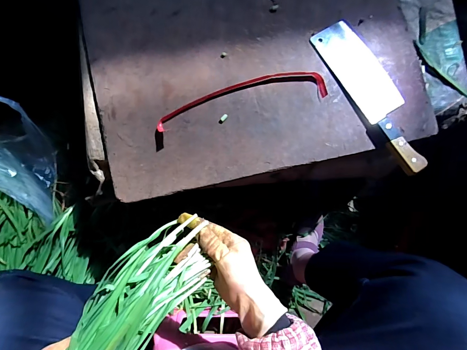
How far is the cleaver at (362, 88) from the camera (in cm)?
41.9
